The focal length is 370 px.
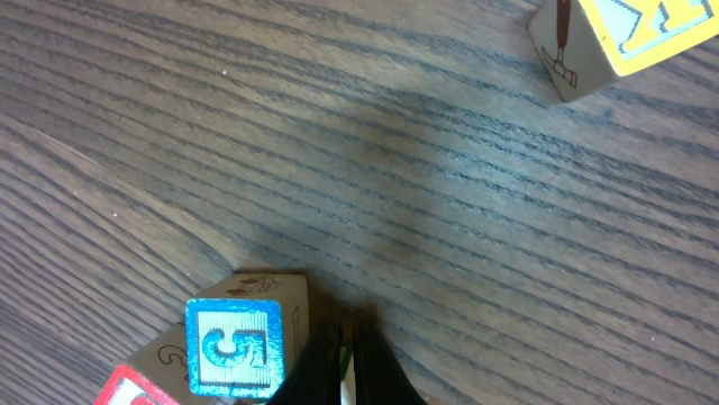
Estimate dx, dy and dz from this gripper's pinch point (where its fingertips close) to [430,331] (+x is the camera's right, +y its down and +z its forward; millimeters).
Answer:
(27, 12, 36)

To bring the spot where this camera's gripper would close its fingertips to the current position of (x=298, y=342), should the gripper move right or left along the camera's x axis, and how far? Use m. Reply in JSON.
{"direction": "left", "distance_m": 0.019}

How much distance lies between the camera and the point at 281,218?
0.135m

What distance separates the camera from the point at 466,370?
0.130 m

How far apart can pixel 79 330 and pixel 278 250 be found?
9.1 centimetres

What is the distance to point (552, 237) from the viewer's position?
12.4 centimetres

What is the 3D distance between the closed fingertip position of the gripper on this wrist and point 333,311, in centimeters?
4.1

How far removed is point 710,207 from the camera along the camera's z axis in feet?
0.387

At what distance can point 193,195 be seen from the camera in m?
0.138

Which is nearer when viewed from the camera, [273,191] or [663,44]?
[663,44]

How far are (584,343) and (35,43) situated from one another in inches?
9.21

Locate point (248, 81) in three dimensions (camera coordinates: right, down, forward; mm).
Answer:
(-39, -44, 133)

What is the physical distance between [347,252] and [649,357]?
0.356 feet

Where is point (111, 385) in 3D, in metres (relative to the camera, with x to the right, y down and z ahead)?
(-0.076, 0.057, 0.112)

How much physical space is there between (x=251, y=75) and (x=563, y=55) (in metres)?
0.104

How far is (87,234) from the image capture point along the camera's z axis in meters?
0.144

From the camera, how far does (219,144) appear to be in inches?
5.34

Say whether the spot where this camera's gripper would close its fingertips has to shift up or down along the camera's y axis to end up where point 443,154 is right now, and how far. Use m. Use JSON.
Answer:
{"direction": "up", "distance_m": 0.051}

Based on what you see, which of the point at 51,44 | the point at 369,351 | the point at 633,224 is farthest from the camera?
the point at 51,44

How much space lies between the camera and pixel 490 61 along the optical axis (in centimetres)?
12.3

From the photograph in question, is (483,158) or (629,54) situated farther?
(483,158)

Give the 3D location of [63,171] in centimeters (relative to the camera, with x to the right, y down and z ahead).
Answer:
(-11.7, -1.2, 14.4)

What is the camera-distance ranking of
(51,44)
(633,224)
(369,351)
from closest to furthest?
(369,351)
(633,224)
(51,44)

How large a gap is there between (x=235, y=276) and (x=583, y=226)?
0.404ft

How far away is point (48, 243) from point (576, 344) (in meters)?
0.205

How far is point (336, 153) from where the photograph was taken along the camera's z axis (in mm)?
131
